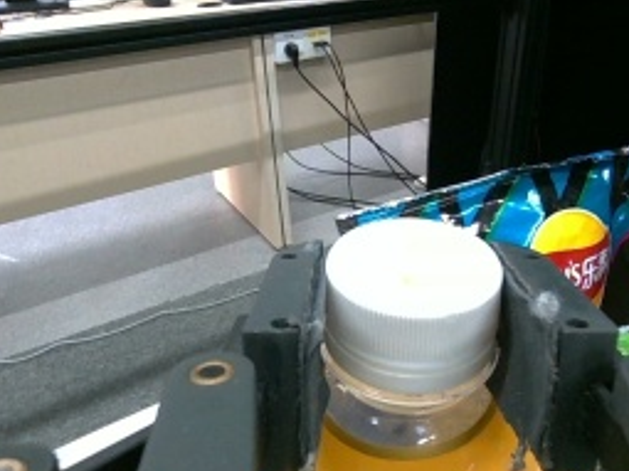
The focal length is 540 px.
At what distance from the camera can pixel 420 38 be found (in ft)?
5.34

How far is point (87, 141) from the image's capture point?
4.243ft

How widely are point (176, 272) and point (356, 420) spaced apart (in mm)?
1633

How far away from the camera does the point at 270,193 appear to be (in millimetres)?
1672

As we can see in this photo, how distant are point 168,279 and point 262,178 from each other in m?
0.41

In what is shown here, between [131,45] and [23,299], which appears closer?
[131,45]

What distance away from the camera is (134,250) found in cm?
178.1

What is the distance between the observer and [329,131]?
164.2 centimetres

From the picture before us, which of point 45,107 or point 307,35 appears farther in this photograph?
point 307,35

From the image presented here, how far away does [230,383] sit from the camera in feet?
0.22

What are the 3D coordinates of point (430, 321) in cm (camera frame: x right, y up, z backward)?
(1.6, -1.2, -7.5)

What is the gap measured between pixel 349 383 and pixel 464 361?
1.8 centimetres

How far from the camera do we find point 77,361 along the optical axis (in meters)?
1.35

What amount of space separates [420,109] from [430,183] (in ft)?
1.35

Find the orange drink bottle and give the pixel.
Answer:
(413, 442)

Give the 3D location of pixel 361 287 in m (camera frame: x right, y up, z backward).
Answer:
(0.007, -0.008, -0.082)

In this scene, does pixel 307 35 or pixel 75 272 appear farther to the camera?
pixel 75 272

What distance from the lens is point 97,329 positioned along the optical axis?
4.736 ft
